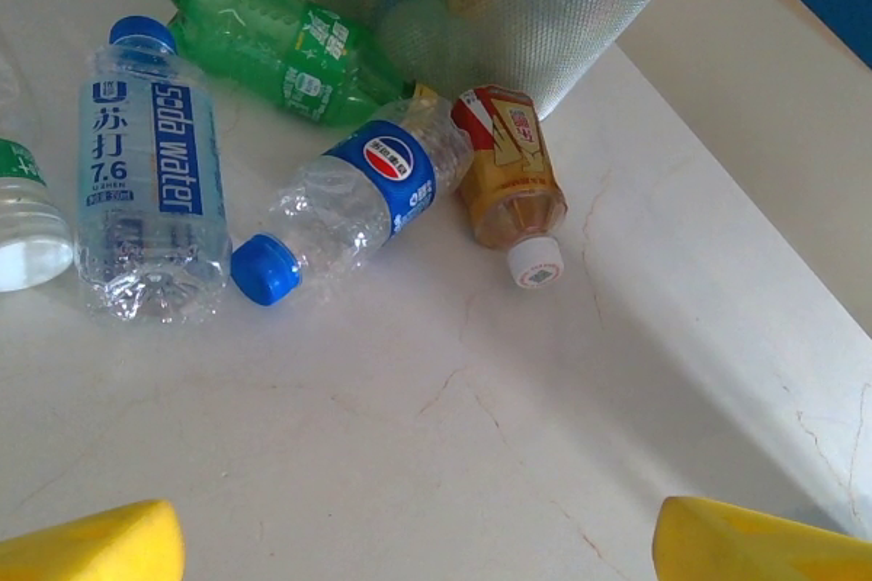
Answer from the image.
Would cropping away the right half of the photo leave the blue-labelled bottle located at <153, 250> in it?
yes
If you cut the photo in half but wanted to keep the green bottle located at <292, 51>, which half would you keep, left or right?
left
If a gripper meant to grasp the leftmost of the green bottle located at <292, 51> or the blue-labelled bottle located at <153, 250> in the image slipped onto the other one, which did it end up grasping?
the green bottle
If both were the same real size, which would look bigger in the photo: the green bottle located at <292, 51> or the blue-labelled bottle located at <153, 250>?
the blue-labelled bottle
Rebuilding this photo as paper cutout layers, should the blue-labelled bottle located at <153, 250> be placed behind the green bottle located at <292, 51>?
no
